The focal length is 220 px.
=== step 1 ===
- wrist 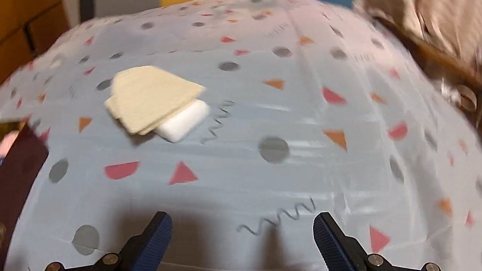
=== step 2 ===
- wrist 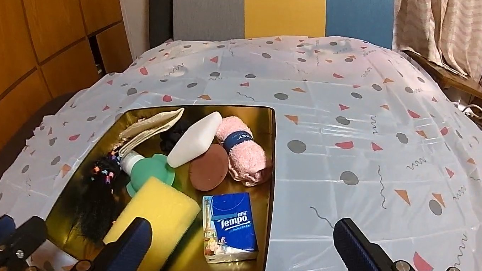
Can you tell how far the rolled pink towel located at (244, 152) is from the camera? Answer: 27.7 centimetres
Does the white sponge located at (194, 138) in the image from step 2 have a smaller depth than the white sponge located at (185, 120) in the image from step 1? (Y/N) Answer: N
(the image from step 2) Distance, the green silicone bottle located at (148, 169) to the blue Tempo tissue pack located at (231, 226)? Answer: 13.5 centimetres
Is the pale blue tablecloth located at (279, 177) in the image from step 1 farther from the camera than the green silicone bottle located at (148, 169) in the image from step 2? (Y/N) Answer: N
